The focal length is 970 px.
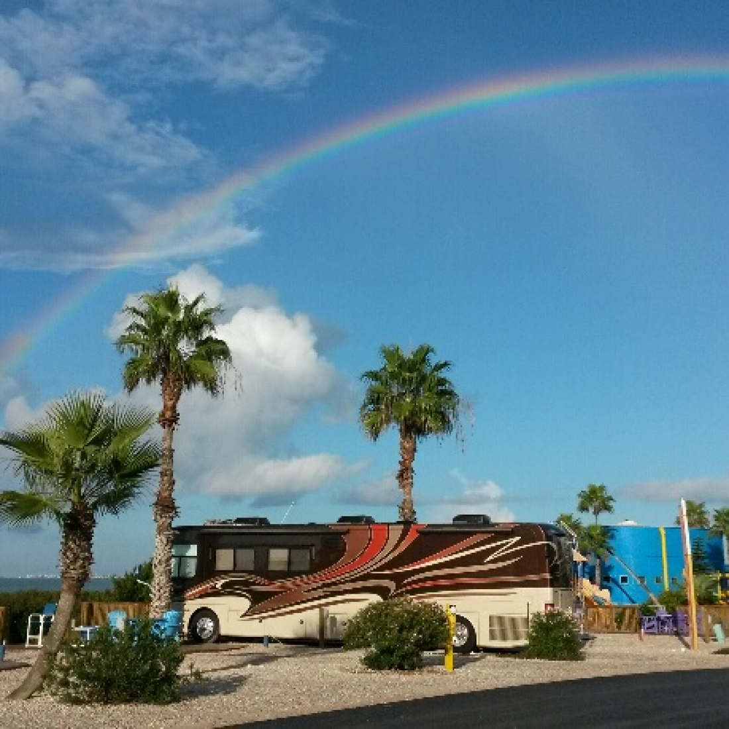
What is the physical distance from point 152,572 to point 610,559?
37883 millimetres

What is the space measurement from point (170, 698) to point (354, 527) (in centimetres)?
1250

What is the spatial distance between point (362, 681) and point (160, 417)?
47.9 feet

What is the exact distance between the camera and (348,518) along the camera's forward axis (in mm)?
27406

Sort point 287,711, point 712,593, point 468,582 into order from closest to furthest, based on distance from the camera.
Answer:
point 287,711 < point 468,582 < point 712,593

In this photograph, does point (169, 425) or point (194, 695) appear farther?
point (169, 425)

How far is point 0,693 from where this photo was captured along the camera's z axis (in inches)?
611

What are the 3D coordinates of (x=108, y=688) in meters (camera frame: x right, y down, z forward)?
(-3.81, 4.82, 14.44)

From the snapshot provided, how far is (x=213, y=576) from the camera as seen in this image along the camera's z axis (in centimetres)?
2770

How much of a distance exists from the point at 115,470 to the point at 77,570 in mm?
1619

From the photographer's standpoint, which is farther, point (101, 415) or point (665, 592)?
point (665, 592)

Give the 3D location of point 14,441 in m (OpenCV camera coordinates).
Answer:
(-5.42, 1.19, 15.04)

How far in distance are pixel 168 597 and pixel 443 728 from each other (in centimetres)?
1710

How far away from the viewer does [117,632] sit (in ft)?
48.7

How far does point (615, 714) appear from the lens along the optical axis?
45.0ft

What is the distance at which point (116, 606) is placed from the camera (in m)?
29.5

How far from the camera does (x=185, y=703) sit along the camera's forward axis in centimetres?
1473

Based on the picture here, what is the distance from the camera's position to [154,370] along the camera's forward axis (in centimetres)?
3122

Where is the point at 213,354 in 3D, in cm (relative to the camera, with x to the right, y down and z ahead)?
(-492, -34, 3164)

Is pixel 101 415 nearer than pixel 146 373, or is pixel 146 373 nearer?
pixel 101 415

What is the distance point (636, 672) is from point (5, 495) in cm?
1358

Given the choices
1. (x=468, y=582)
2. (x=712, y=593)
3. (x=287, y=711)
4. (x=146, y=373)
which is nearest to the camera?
(x=287, y=711)

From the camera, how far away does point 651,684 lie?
17922 millimetres
